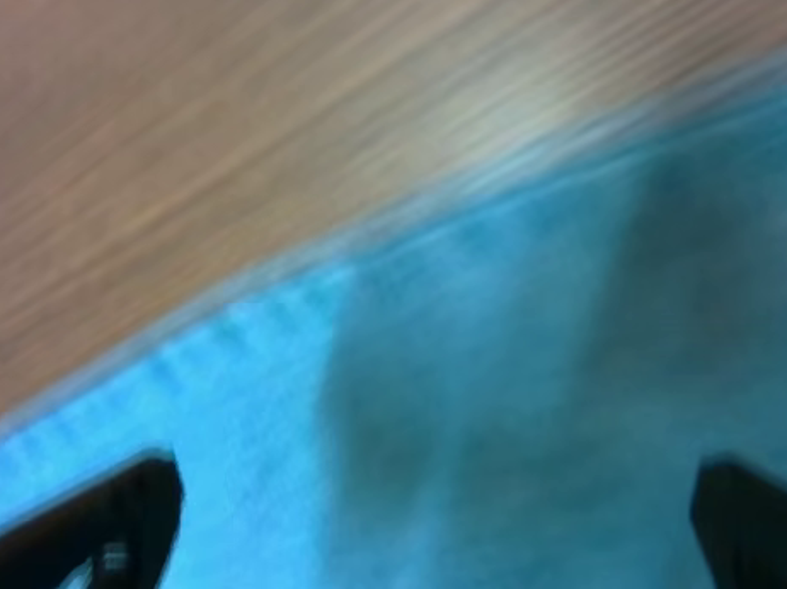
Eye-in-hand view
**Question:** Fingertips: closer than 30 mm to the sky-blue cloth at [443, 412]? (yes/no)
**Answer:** no

